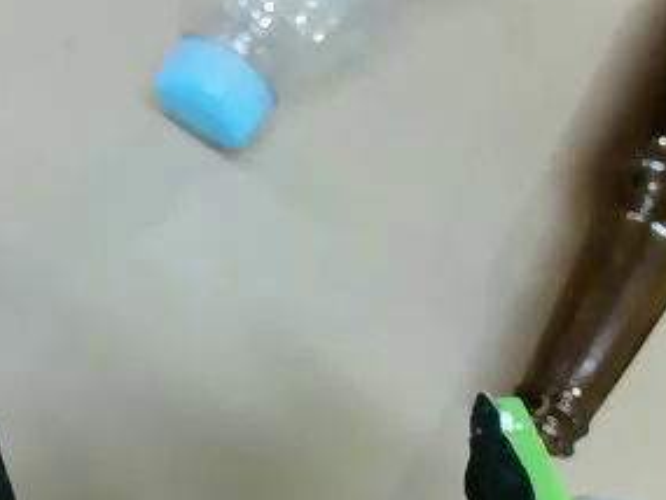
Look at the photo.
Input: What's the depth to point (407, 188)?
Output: 0.271 m
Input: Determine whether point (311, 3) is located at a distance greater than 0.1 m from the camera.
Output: Yep
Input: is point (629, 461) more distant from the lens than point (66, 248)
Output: Yep
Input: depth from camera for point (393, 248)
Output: 0.268 m
